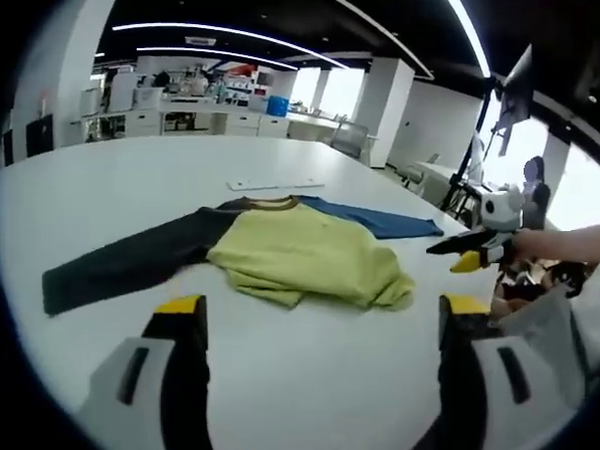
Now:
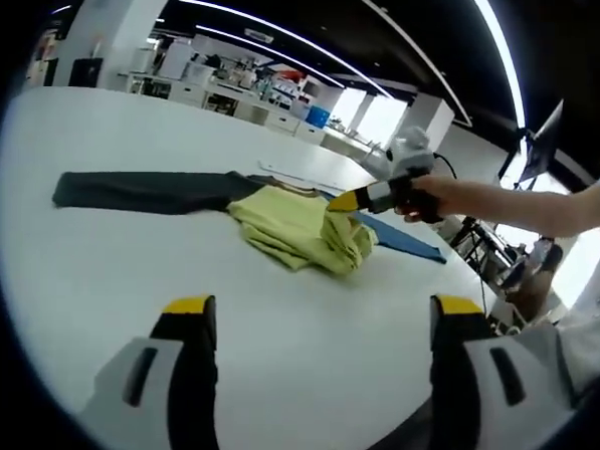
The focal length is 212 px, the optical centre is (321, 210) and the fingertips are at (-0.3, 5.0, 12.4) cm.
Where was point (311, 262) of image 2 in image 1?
[306, 292]
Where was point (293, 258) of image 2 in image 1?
[287, 294]
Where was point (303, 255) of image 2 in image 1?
[296, 287]
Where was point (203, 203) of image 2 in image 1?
[182, 260]
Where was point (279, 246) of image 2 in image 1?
[270, 286]
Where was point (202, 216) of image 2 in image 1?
[185, 274]
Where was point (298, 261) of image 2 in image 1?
[293, 295]
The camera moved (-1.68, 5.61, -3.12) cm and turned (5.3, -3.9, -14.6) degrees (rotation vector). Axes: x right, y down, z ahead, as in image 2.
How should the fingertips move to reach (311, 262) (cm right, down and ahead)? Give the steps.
Match in image 1: (306, 292)
Lens distortion: small
With the camera's turn undone = (306, 292) rotated by (-5.3, 3.9, 14.6) degrees = (297, 310)
Parallax in y = 310 - 262 = 48 px
Pixels from centre = 310 - 210 = 100 px
Depth = (focal length × move down - pixels from centre × move ahead) / parallax = (212 × 5.61 - 100 × (-3.12)) / 48 = (1189.32 - (-312)) / 48 = 1501.32 / 48 = 31.3 cm
Right of the camera ≈ -1.6 cm
Down from the camera ≈ 7.9 cm
Offset = (right, down, depth) - fingertips = (-1.6, 7.9, 31.3) - (-0.3, 5.0, 12.4) = (-1.3, 2.9, 18.9) cm
Is that point where the fingertips would close? no
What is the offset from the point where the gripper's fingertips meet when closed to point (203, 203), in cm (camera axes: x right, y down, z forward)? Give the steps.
Match in image 1: (182, 260)
Lens distortion: too large to triangulate
Depth ≈ 29.3 cm
Right of the camera ≈ -18.4 cm
Down from the camera ≈ -1.0 cm
Offset = (right, down, depth) - fingertips = (-18.4, -1.0, 29.3) - (-0.3, 5.0, 12.4) = (-18.1, -6.0, 16.9) cm
Is that point where the fingertips would close? no
